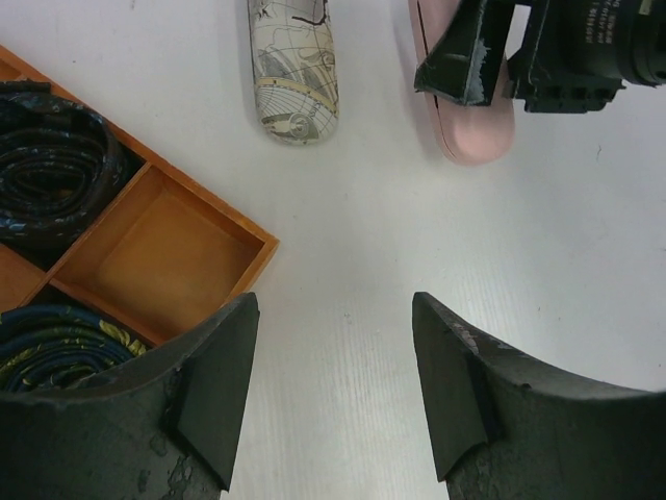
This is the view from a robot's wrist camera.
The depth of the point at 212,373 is 9.5 cm.
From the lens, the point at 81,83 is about 28.0 cm away.
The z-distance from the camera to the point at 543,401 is 5.4 cm.
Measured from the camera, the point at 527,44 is 20.0 cm away.
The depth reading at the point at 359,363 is 28.9 cm.
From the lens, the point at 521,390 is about 6.3 cm away.
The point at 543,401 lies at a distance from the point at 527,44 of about 20.1 cm.
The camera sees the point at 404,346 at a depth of 30.0 cm.
